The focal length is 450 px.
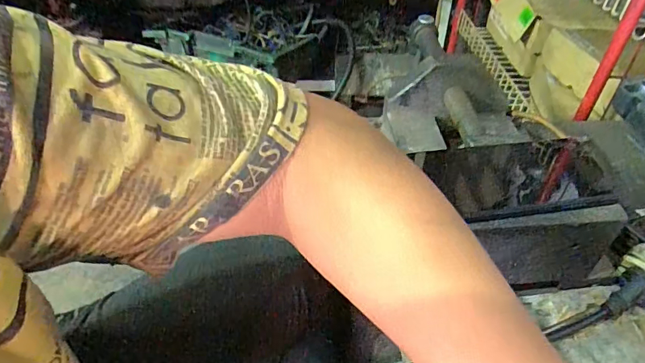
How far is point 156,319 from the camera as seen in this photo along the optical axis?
43.6 cm

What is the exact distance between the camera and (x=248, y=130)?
0.724ft

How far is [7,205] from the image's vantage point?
0.179 meters

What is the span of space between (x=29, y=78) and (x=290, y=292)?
309 millimetres

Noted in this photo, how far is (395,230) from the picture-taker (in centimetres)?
21.0

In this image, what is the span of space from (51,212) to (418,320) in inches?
6.36

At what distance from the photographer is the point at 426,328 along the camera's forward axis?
208mm

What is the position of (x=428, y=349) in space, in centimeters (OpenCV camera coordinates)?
(5.1, 8.2, 21.1)

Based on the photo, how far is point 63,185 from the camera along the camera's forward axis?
0.616 feet

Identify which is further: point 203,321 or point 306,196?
point 203,321

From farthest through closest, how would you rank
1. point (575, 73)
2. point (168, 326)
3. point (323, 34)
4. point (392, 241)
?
point (323, 34) > point (575, 73) > point (168, 326) > point (392, 241)

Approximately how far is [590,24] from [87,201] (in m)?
0.982

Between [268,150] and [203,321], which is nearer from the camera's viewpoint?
[268,150]

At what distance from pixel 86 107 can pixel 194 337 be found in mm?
306

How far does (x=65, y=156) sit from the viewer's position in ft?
0.612

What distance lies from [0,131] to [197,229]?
0.080m

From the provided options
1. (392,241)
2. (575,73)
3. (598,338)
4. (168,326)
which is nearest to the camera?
(392,241)

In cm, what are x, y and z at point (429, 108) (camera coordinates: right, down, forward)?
(12.3, -8.2, 51.4)

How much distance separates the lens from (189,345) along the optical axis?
438 mm

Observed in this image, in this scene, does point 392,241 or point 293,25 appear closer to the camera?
point 392,241

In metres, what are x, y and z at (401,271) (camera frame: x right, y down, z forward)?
(0.037, 0.042, 0.206)

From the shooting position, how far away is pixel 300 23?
143.2 centimetres

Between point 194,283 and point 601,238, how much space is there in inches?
14.26
